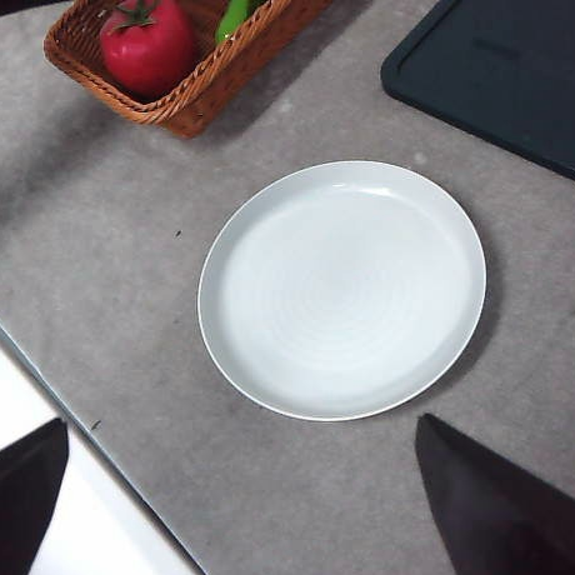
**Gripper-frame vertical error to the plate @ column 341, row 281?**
Down: 5.4cm.

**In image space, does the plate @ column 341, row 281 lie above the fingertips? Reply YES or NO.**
YES.

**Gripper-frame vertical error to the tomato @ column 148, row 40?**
Up: 10.0cm.

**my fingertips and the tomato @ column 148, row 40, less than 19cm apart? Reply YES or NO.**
NO.

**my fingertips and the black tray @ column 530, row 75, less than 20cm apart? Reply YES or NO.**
NO.

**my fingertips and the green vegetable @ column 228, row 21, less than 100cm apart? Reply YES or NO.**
YES.

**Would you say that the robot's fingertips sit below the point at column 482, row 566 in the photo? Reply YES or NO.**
NO.

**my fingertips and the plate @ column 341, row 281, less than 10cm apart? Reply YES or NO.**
NO.

